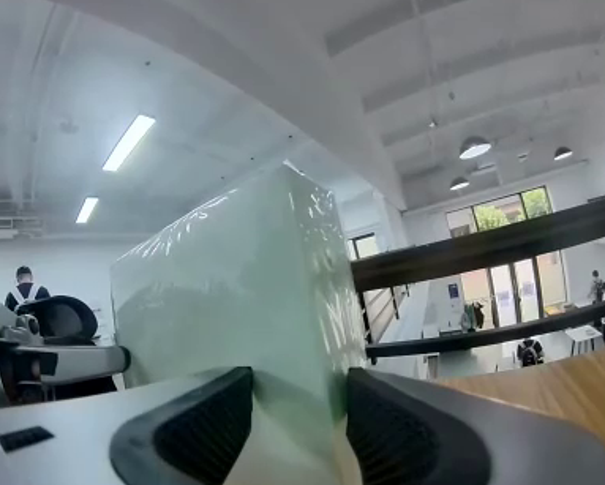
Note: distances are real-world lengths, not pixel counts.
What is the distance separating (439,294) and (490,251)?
774.4 centimetres

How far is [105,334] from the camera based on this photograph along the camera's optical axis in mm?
4256

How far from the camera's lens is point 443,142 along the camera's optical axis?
17.105ft

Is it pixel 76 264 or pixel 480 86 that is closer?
pixel 480 86

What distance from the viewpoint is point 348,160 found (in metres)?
2.80

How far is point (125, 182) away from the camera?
14.094 feet

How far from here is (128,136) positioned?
218.6cm

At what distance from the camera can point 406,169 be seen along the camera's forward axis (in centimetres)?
649.6

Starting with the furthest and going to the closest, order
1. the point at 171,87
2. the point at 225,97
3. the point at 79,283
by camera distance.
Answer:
the point at 79,283, the point at 225,97, the point at 171,87

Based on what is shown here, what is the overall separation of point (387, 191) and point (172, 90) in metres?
4.26

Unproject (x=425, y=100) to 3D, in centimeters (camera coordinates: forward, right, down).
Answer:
(382.5, 229.0, -265.9)

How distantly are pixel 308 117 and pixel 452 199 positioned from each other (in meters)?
5.95

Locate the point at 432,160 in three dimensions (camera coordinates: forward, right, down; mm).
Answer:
(6055, 3608, -2311)

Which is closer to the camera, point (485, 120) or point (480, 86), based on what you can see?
point (480, 86)

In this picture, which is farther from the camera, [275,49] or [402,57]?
[402,57]

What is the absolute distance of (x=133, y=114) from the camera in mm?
2832

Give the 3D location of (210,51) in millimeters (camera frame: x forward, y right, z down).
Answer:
(991, -459, -980)

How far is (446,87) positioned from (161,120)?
15.814 feet

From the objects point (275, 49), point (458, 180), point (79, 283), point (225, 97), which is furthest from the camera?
point (458, 180)

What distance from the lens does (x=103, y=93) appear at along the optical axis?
2250mm

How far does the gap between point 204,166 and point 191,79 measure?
236.9 cm

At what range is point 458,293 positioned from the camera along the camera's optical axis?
663.1 cm

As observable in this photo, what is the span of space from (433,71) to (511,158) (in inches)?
138.75
